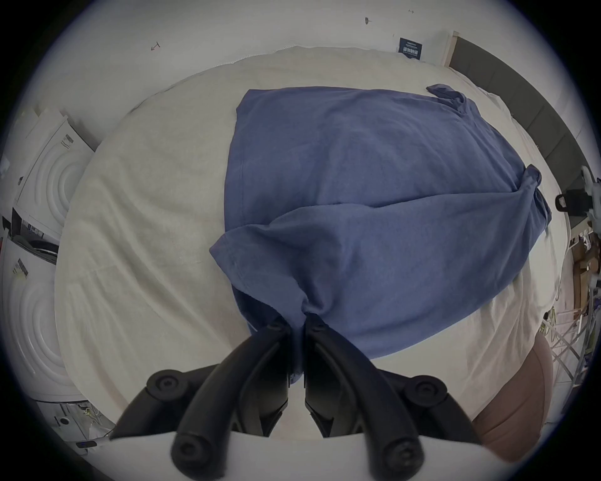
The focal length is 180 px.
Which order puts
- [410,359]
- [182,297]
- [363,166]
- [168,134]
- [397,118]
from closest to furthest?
[410,359]
[182,297]
[363,166]
[397,118]
[168,134]

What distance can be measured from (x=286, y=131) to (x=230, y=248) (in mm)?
150

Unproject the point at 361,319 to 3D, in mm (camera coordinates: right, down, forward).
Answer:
(45, 58, 119)

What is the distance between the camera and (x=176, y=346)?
0.397 ft

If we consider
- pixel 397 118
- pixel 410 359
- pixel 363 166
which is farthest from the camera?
pixel 397 118

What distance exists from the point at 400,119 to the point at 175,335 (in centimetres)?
39.1

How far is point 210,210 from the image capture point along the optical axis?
0.536 feet

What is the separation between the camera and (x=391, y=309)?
120mm

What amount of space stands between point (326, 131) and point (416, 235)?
14.8cm

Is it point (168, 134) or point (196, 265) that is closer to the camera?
point (196, 265)

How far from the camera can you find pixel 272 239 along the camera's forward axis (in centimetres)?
13.6

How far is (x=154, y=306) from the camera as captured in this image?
133mm

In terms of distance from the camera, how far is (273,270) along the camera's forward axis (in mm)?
125

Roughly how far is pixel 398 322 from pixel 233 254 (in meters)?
0.142

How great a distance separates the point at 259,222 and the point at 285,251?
3.8 cm

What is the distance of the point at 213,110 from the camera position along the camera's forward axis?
23.9cm

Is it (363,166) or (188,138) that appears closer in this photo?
(363,166)

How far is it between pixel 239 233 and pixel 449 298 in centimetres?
19.8

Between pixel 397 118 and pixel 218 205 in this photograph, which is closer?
pixel 218 205

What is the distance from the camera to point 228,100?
24.9 centimetres

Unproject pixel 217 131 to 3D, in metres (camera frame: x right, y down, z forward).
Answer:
(-0.123, -0.161, 0.210)

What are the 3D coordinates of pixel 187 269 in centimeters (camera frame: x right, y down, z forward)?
(-10.7, 2.7, 14.5)

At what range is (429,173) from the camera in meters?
0.159
